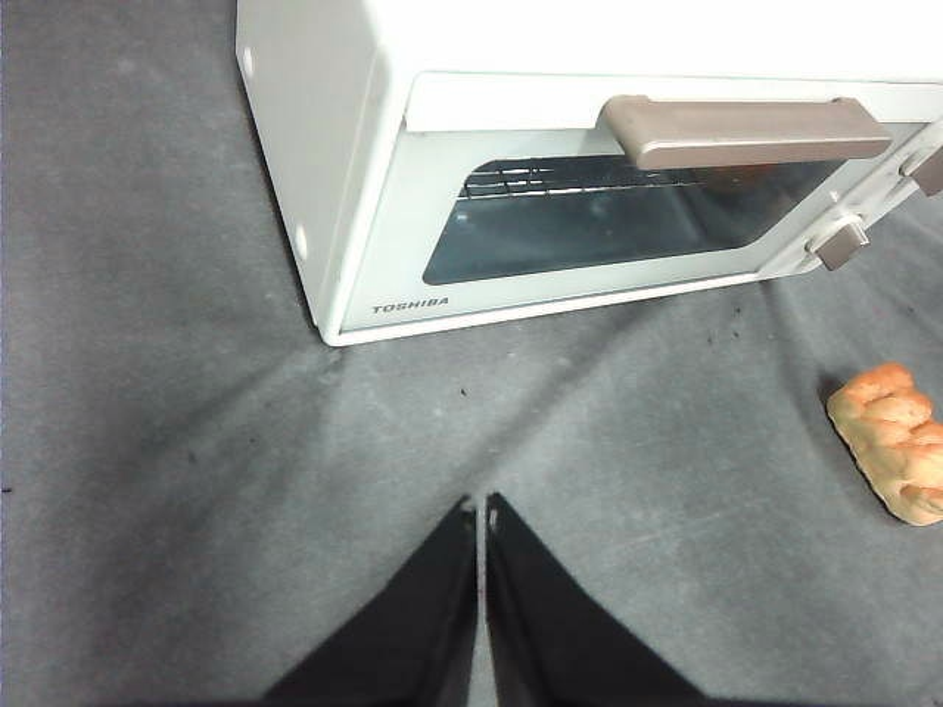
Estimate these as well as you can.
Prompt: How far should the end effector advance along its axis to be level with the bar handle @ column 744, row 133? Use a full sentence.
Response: The bar handle @ column 744, row 133 lies ahead of the gripper tips, along the gripper axis, by 155mm.

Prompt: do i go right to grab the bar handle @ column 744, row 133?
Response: Yep.

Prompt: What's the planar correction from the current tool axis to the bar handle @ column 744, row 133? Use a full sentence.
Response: The in-plane displacement from the gripper axis to the bar handle @ column 744, row 133 amounts to 95mm to the right and 61mm up.

